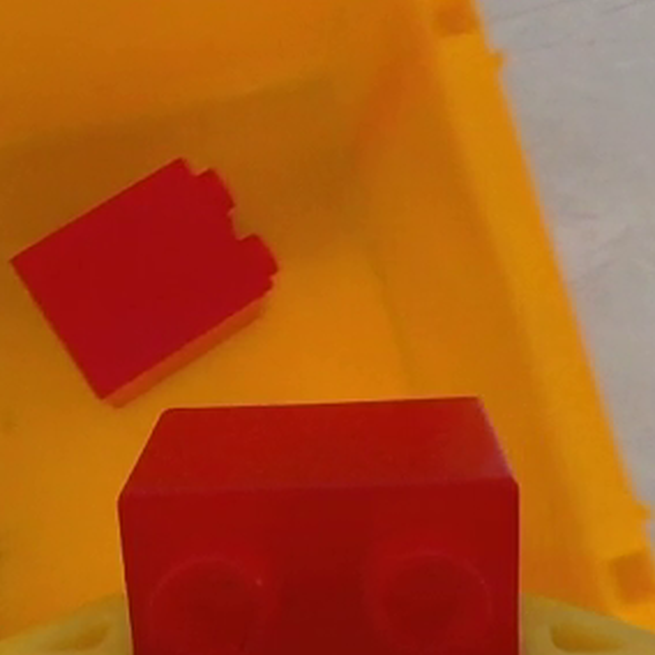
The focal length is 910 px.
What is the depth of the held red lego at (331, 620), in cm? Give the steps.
True span ≈ 3.1 cm
Edges: (132, 629), (517, 613)
Span in the image = √((517 − 132)² + (629 − 613)²) = 385 px
Distance = focal length × true span ÷ span in the image = 910 × 3.1 ÷ 385 = 7.3 cm
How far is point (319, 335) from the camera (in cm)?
20.5
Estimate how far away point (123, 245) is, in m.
0.17
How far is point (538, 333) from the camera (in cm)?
13.4
